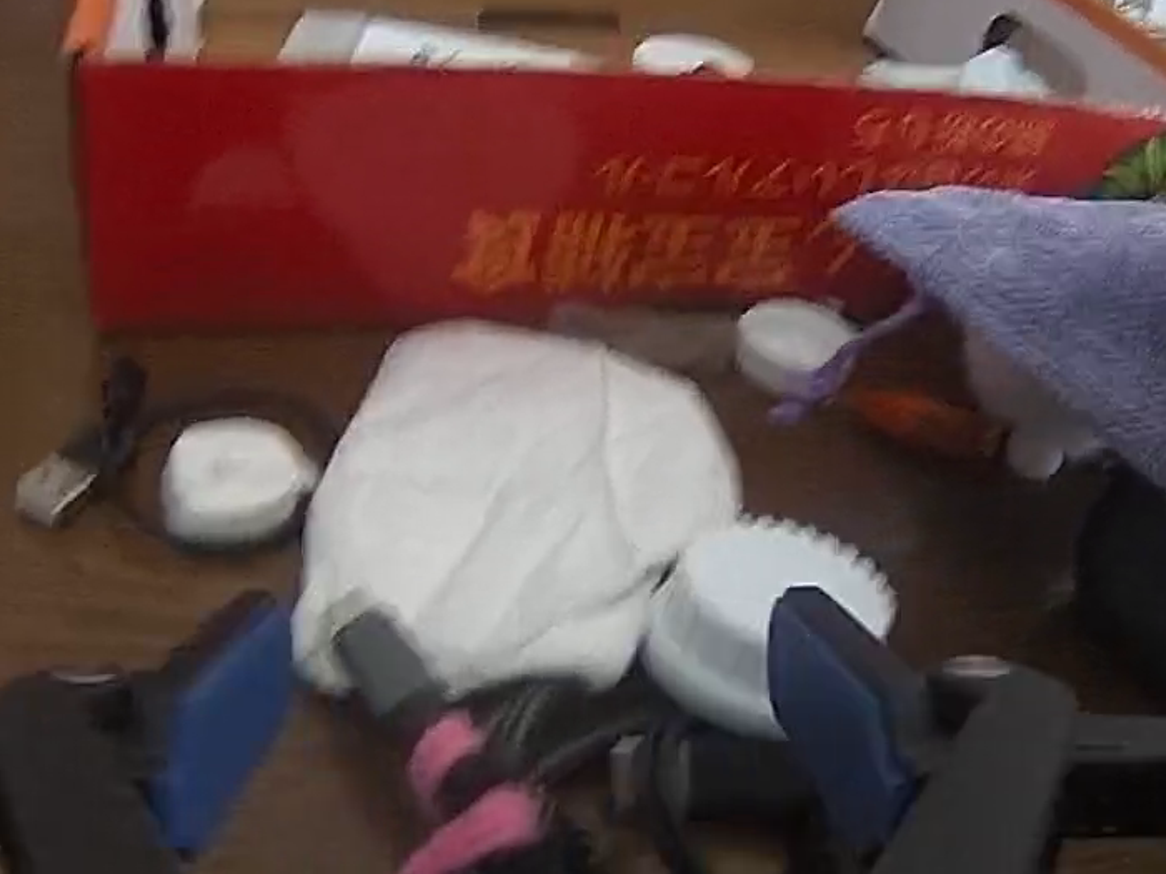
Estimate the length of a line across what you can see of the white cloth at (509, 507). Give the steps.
True size ≈ 8.0 cm
Edges: (310, 505), (736, 511)
Size in pixels = √((736 - 310)² + (511 - 505)²) = 426 px
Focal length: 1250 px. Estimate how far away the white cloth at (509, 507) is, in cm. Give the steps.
Distance from the camera = focal length × true size / size in pixels = 1250 × 8.0 / 426 = 23.5 cm
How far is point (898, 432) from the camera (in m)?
0.283
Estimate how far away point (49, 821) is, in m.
0.074
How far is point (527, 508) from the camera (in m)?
0.231
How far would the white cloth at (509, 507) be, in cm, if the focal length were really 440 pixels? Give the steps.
Distance from the camera = focal length × true size / size in pixels = 440 × 8.0 / 426 = 8.3 cm
